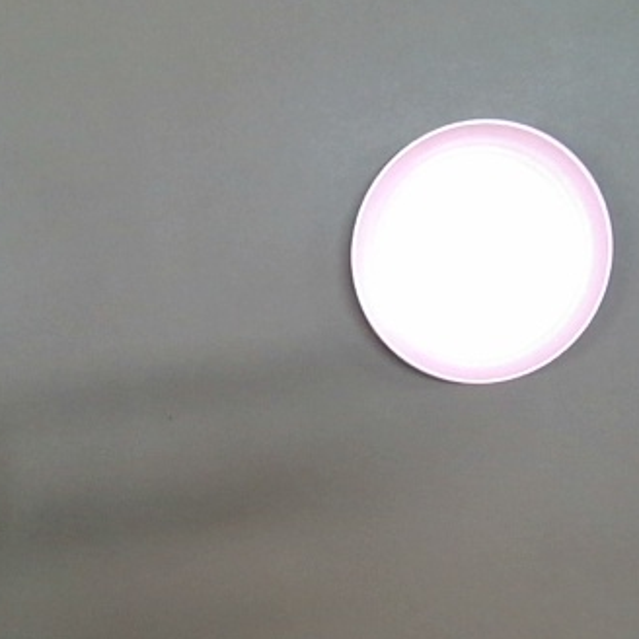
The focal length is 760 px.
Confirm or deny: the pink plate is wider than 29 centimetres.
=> no
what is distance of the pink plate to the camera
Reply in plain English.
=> From the lens, the pink plate is about 58.8 centimetres away.
